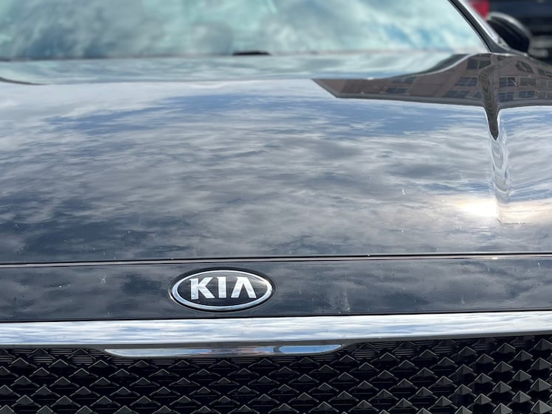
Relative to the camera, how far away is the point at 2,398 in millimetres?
1539

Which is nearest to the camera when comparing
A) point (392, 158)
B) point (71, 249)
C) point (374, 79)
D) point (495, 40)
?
point (71, 249)

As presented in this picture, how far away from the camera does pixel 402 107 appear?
2267mm

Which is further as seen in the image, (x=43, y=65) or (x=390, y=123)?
(x=43, y=65)

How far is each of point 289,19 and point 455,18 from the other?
495mm

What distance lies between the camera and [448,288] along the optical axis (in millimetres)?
1609

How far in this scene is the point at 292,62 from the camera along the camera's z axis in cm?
280

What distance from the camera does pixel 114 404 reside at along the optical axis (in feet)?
5.06

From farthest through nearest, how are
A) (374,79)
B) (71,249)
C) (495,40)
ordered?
1. (495,40)
2. (374,79)
3. (71,249)

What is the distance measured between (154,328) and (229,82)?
1057 millimetres

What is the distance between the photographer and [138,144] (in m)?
2.04

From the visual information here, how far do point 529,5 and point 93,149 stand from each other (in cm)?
848

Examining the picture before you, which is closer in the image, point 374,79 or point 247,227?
point 247,227

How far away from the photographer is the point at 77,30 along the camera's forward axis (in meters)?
3.13

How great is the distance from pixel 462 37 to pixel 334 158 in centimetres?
125

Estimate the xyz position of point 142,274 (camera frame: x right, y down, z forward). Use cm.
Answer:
(-20, 10, 163)

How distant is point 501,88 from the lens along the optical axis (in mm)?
2438

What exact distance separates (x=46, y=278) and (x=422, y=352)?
0.58 meters

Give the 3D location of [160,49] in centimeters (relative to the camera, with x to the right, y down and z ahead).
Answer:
(-33, -45, 304)

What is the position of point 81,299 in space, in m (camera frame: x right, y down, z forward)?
(-0.29, 0.14, 1.58)

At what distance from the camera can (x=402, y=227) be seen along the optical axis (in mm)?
1736

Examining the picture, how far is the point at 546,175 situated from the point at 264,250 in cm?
57

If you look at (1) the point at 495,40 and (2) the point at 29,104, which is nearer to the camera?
(2) the point at 29,104
